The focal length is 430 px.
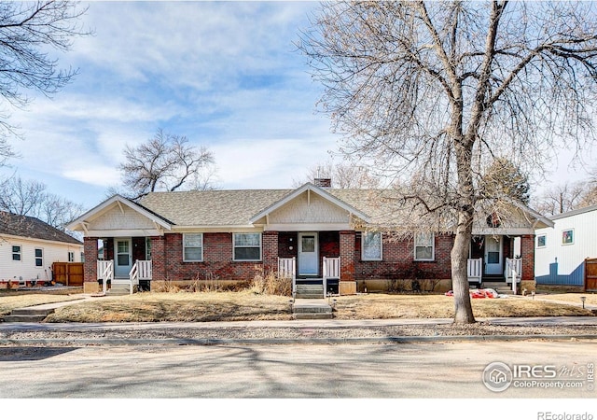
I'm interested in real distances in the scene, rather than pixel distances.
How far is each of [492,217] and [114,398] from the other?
961 centimetres

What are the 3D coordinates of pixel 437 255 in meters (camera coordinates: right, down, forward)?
(6.53, 2.12, 20.33)

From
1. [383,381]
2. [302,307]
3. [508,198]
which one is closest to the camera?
[383,381]

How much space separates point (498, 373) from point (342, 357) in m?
2.76

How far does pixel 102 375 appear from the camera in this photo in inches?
284

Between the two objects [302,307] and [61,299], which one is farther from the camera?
[61,299]

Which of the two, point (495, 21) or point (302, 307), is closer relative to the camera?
point (495, 21)

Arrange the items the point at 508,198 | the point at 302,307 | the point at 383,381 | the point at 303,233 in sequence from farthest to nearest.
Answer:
the point at 303,233
the point at 302,307
the point at 508,198
the point at 383,381

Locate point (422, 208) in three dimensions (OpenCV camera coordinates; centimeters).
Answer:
(318, -4, 1118)

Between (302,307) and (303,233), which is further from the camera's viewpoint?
(303,233)

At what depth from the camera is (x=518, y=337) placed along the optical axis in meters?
10.1

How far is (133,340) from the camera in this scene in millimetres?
10219

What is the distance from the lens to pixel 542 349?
29.6 ft

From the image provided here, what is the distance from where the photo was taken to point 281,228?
1945 centimetres

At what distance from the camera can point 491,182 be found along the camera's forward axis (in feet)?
33.1

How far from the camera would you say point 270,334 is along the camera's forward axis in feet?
34.6

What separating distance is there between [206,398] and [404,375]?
314 cm

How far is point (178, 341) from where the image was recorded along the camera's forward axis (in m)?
10.2

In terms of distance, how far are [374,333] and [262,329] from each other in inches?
114

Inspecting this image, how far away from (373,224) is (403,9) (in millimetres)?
7404

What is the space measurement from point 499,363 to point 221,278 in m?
14.5

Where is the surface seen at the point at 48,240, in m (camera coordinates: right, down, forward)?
(-17.92, 2.18, 31.17)

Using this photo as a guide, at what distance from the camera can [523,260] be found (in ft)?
65.7
